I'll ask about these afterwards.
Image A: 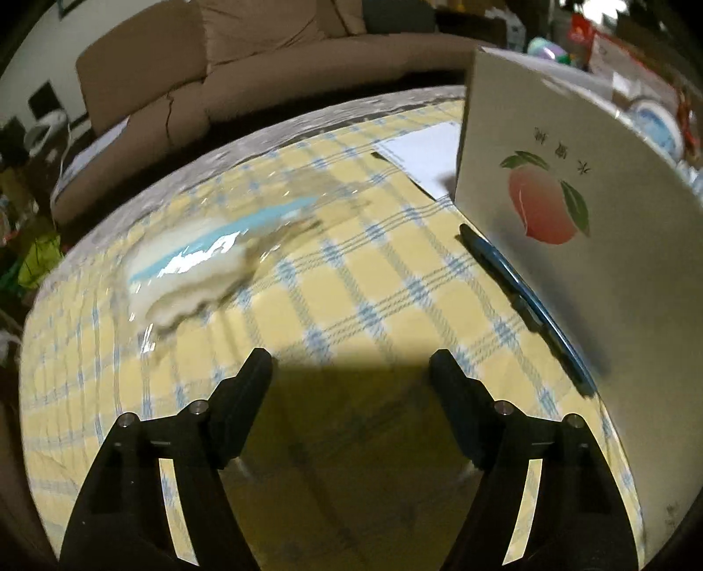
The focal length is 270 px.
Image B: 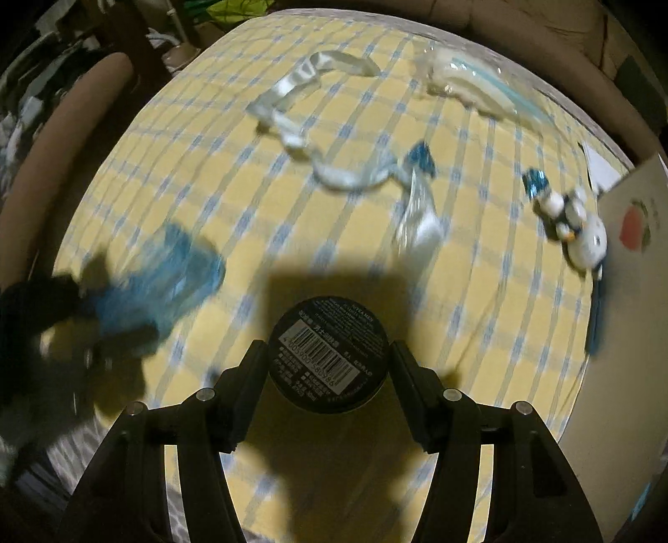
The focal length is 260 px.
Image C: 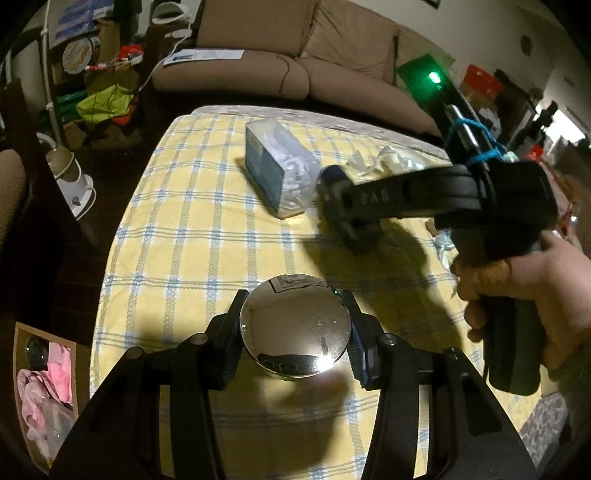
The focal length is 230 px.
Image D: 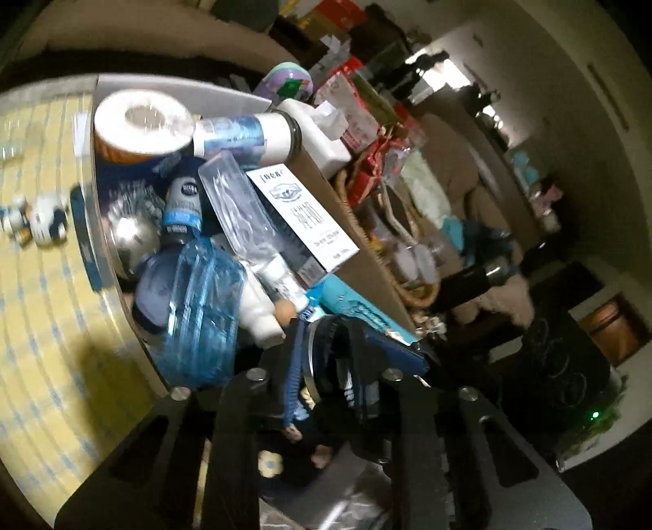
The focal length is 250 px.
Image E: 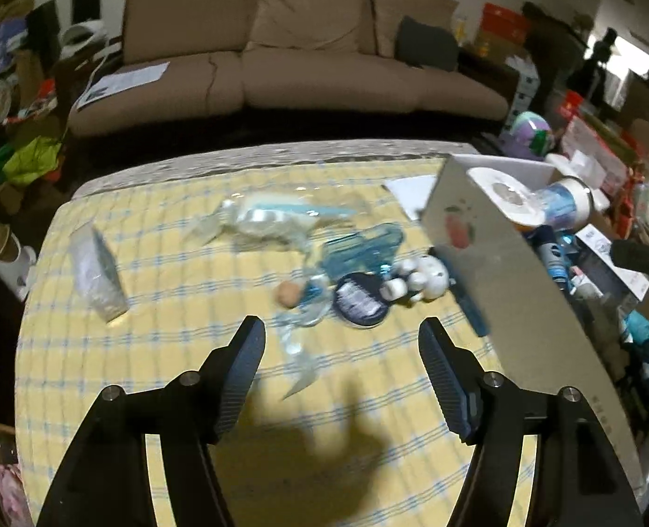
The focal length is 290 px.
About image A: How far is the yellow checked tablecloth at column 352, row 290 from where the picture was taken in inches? 5.6 inches
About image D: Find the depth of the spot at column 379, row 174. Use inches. 18.7 inches
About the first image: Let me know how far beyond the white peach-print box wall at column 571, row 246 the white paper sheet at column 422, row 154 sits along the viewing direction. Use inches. 4.2 inches
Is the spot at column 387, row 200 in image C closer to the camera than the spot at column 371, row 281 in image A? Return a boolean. true
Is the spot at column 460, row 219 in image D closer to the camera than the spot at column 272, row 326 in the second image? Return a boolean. false
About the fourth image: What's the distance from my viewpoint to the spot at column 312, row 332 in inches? 4.4 inches
